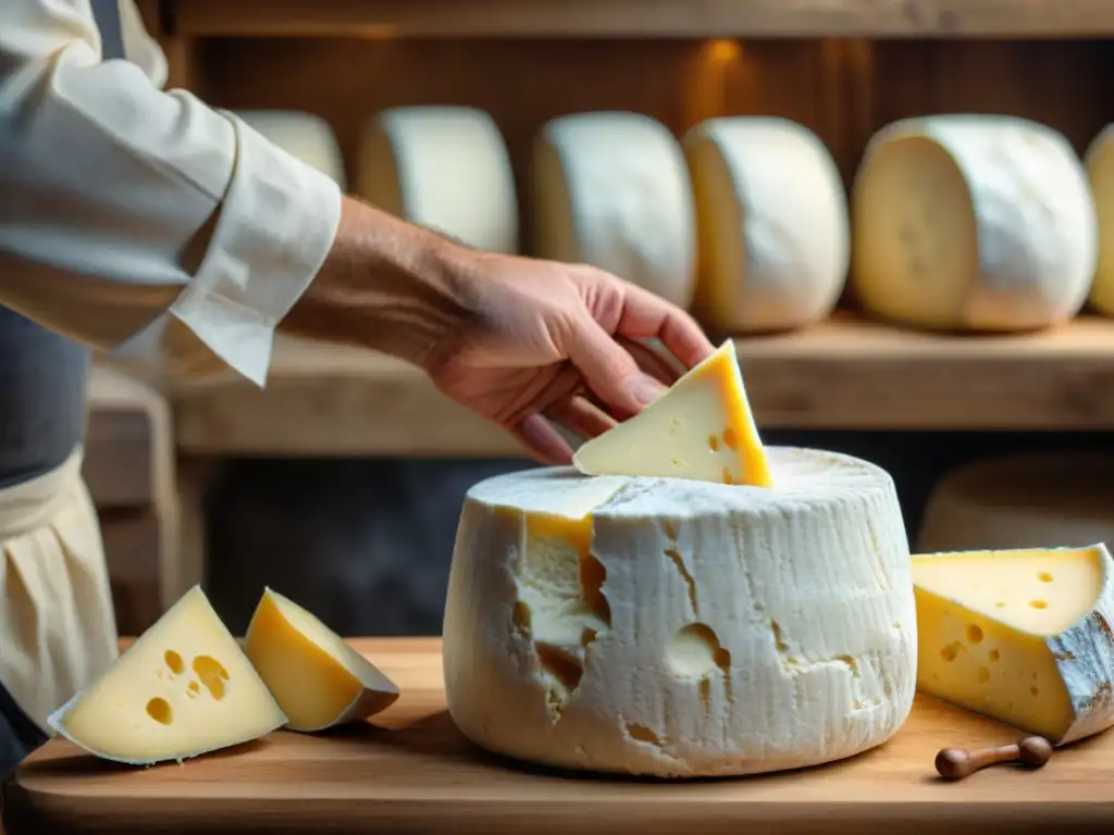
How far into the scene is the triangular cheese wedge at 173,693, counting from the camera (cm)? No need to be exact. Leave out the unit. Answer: 132
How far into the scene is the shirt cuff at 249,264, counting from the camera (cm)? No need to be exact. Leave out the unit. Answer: 136
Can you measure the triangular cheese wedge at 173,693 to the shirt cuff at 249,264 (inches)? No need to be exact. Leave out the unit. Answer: 9
